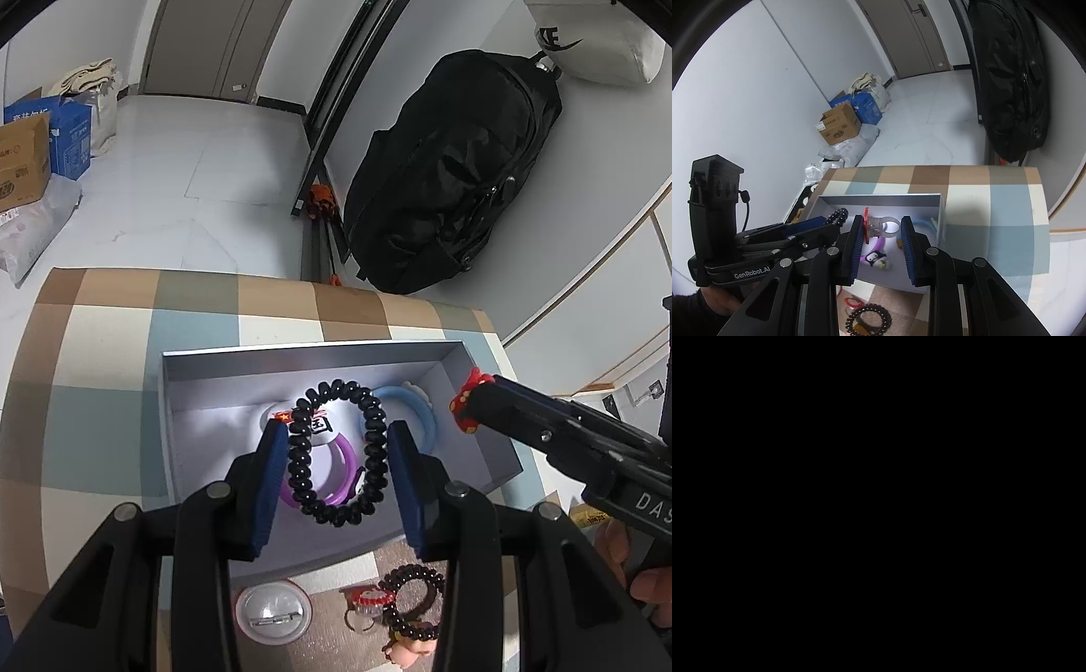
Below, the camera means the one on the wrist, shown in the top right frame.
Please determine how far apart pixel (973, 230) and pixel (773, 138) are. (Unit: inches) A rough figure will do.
Close to 44 in.
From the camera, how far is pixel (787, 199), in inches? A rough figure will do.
Its depth is about 38 in.
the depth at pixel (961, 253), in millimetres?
Close to 157 mm.
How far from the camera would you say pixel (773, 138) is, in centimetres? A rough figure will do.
85 cm or so.
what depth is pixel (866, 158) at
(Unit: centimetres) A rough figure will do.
Looks like 110 cm.
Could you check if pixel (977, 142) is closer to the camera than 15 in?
No
